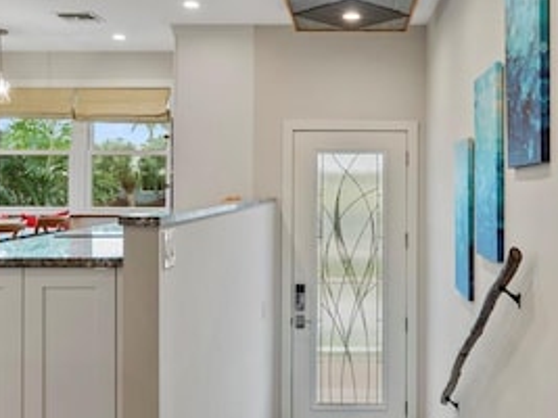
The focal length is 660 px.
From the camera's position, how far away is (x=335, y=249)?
502 cm

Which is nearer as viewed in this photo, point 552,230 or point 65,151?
point 552,230

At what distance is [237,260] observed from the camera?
362 cm

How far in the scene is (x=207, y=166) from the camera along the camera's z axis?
5.15 metres

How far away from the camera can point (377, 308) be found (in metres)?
5.05

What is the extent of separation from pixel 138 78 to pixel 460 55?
429 cm

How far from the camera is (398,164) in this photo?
498 centimetres

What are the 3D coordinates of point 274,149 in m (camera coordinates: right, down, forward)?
(-0.02, -0.46, 5.07)

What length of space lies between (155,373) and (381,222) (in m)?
2.97

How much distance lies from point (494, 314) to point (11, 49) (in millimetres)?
6023

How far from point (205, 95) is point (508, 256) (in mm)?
3318

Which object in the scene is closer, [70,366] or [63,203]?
[70,366]

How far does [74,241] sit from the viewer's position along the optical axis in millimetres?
3250

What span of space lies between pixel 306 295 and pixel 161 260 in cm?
281

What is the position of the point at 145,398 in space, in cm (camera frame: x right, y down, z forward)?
(-44, 63, 233)

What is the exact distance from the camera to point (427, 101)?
15.9 feet

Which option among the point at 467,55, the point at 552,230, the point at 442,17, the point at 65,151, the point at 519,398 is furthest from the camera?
the point at 65,151

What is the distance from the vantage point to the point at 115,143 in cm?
718

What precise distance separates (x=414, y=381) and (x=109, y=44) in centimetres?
427

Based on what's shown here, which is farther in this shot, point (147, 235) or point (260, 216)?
point (260, 216)

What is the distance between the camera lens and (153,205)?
23.7 ft

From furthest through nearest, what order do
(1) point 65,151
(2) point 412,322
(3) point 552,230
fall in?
1. (1) point 65,151
2. (2) point 412,322
3. (3) point 552,230

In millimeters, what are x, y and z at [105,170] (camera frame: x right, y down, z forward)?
(-1803, -425, 7216)
